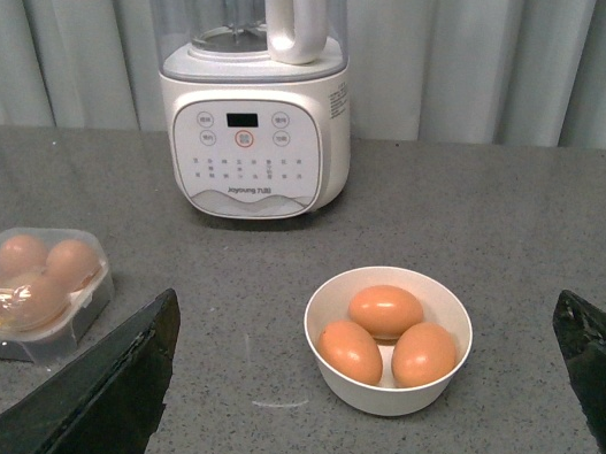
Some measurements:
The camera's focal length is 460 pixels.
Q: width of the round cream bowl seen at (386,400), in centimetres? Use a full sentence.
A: The round cream bowl seen at (386,400) is approximately 11.7 centimetres in width.
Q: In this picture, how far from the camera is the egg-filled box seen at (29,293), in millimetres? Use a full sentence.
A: The camera is separated from the egg-filled box seen at (29,293) by 342 millimetres.
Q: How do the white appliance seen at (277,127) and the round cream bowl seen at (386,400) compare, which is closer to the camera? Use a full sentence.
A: The nearer to the camera, of the white appliance seen at (277,127) and the round cream bowl seen at (386,400), is the round cream bowl.
